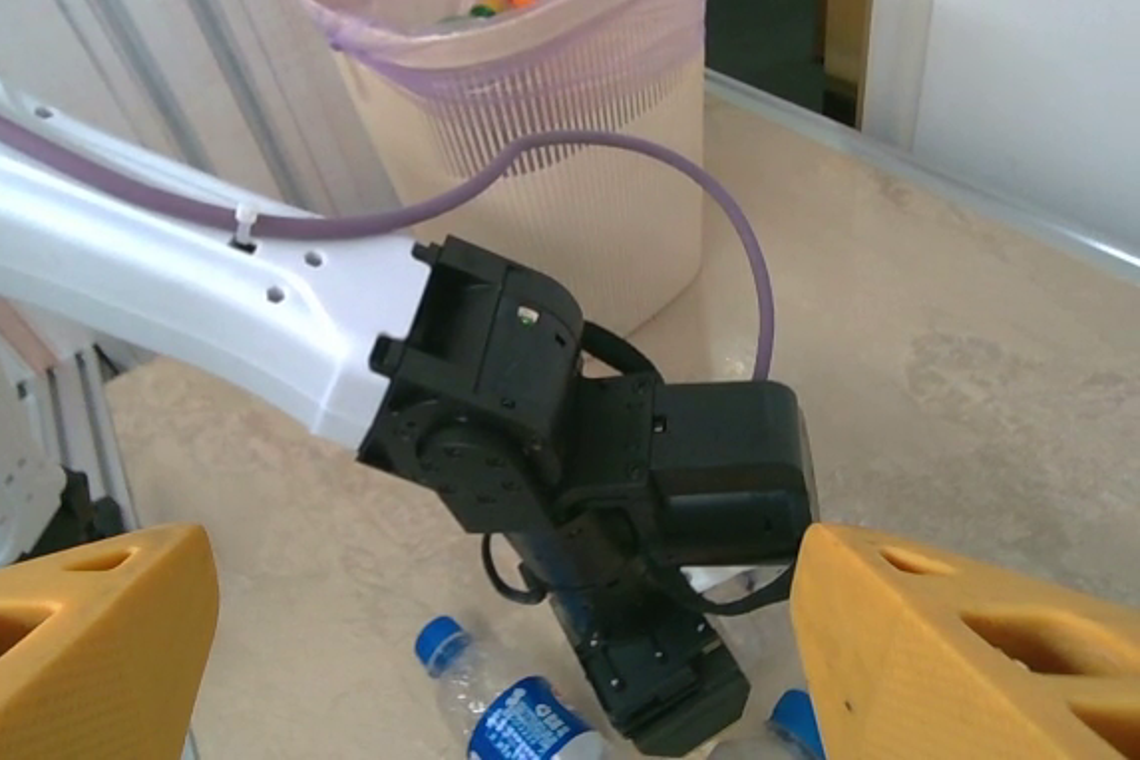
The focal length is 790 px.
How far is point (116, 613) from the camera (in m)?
0.07
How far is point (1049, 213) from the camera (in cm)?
63.8
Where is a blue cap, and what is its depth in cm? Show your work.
Position in the image: (444, 639)
Edge pixels: (422, 661), (458, 624)
Apparent span = √((458 - 422)² + (661 - 624)²) = 52 px
Physical span ≈ 2.8 cm
Distance = focal length × physical span / apparent span = 790 × 2.8 / 52 = 42.5 cm
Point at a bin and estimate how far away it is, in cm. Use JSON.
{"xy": [603, 54], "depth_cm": 46.5}
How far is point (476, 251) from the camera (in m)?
0.28
